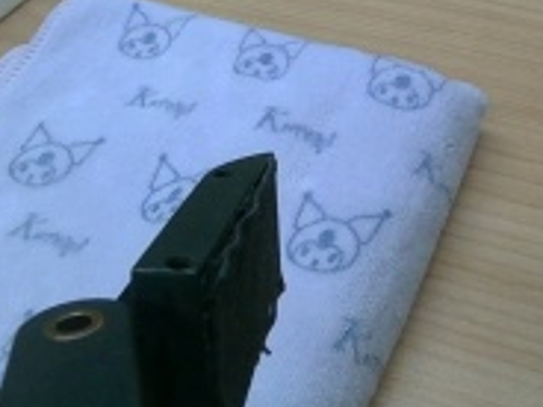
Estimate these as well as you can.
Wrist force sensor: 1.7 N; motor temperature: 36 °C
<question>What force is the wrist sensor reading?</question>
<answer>The wrist force sensor reads 1.7 N.</answer>
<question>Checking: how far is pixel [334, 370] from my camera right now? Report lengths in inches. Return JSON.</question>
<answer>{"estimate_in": 6.2}</answer>
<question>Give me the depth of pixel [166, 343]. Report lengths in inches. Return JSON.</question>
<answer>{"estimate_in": 2.9}</answer>
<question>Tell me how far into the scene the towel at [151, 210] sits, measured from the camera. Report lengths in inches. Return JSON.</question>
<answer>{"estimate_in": 7.9}</answer>
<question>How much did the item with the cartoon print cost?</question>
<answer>The photo can't show what it cost.</answer>
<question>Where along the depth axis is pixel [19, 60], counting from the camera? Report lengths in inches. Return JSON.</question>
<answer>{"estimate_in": 10.0}</answer>
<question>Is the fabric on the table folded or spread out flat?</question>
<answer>It is folded.</answer>
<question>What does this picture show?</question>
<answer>A pale folded cloth printed with cartoon faces and lettering lies on a light wood-grain surface, with a dark gripper finger in front of it.</answer>
